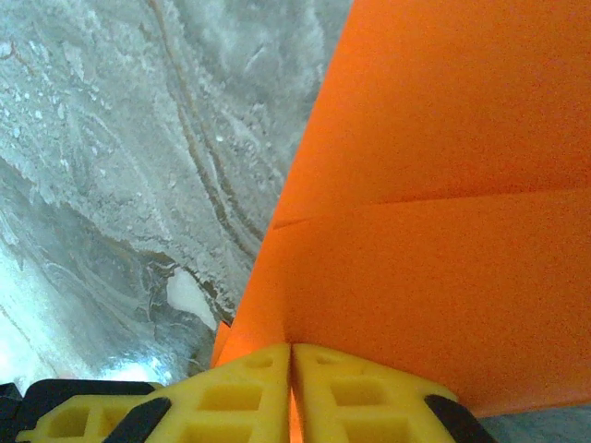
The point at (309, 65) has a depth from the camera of 6.4 cm.
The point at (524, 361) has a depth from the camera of 6.3 cm.
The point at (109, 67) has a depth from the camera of 9.4 cm.
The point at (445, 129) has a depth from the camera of 6.0 cm.
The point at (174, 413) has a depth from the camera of 5.9 cm.
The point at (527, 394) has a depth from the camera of 6.4 cm.
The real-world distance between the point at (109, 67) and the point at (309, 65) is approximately 6.1 cm.
